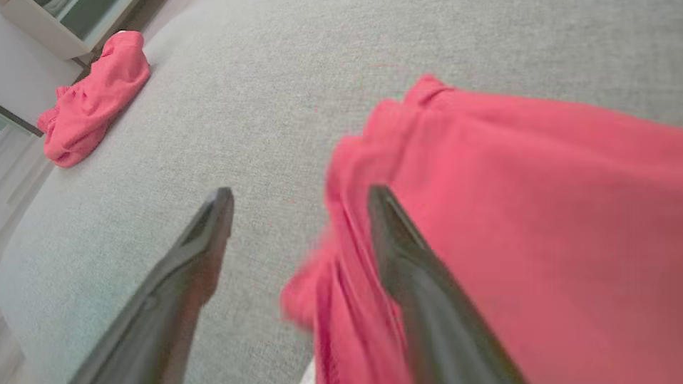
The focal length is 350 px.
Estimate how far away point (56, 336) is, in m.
0.272
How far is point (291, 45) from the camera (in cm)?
26.8
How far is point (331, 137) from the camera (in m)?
0.193
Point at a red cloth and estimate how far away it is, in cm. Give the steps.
Location: (74, 124)
Edge pixels: (47, 156), (141, 34)
Size in the image = √((141 − 47)² + (156 − 34)²) = 154 px
Physical size ≈ 17.9 cm
Distance from the camera = focal length × physical size ÷ size in the image = 350 × 17.9 ÷ 154 = 40.7 cm
